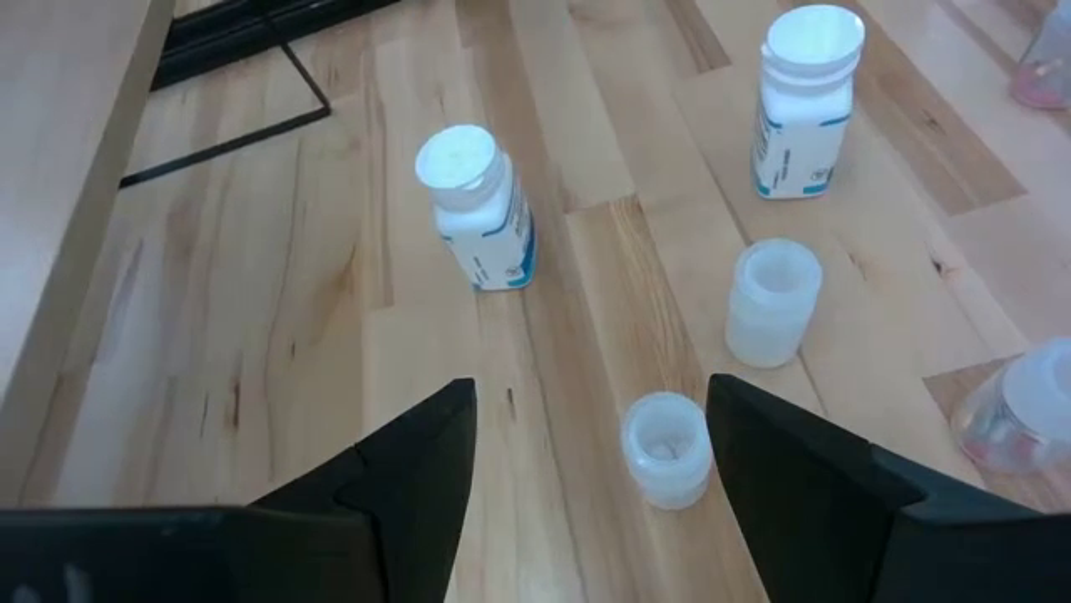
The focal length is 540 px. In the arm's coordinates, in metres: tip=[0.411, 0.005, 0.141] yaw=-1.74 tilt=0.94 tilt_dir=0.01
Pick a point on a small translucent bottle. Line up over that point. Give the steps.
Small translucent bottle: pixel (778, 268)
Spot straight below the gripper: (648, 533)
Gap right in the image ≈ 0.063 m
Gap up in the image ≈ 0.083 m
Image right, in the arm's axes = (cos(yaw), sin(yaw)) = (cos(-1.74), sin(-1.74)) = (-0.168, -0.986)
Image up, in the arm's axes = (-sin(yaw), cos(yaw)) = (0.986, -0.168)
Move = gap right × image right + gap up × image up = 0.063 × (-0.168, -0.986) + 0.083 × (0.986, -0.168) = (0.071, -0.076) m
New position = tip + move = (0.411, 0.005) + (0.071, -0.076) = (0.482, -0.071) m
Distance to move = √(0.071² + (-0.076)²) = 0.104 m
Already lined up (within 0.02 m)? 0.104 ≥ 0.02, so no
